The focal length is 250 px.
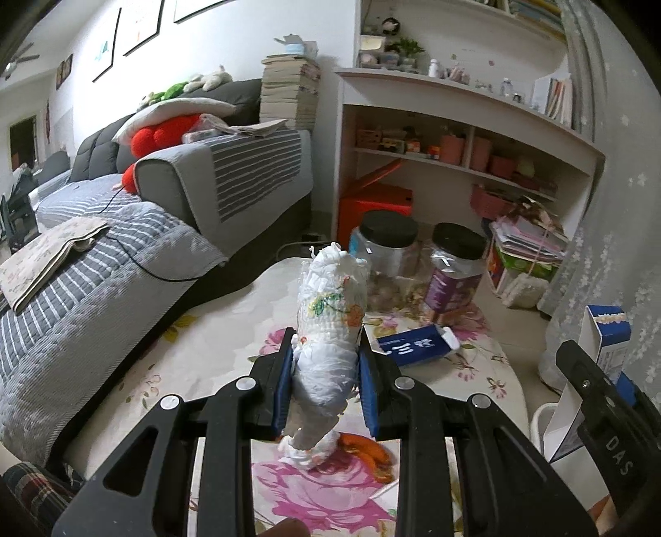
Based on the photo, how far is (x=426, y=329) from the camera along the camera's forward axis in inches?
14.02

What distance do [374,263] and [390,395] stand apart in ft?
1.054

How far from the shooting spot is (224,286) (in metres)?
0.525

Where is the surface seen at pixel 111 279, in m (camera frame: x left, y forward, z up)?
(0.346, 0.302, -0.009)

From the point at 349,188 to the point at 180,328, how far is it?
0.827 m

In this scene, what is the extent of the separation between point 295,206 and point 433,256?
0.780 m

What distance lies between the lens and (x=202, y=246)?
461 millimetres

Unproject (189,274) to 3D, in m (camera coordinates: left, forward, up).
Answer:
(0.255, 0.428, -0.002)

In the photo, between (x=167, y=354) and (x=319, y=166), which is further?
(x=319, y=166)

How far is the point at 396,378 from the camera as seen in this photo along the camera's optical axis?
0.080 m

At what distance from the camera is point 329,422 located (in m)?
0.089

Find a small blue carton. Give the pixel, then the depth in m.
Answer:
(417,349), 0.325 m

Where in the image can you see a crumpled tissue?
[306,450]

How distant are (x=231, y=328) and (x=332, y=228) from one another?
0.632 meters

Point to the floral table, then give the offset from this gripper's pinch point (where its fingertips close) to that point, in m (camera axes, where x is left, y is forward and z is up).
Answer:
[207, 351], offset (0.184, 0.222, -0.087)

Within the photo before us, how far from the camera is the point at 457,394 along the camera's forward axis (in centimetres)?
30.2

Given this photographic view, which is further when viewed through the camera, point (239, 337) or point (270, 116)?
point (270, 116)

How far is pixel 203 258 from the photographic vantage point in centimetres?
45.5

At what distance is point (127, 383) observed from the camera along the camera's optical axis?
0.274 metres

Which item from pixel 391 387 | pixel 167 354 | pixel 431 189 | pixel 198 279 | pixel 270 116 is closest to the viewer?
pixel 391 387

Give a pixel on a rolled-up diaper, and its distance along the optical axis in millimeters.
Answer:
(329,331), 96 millimeters
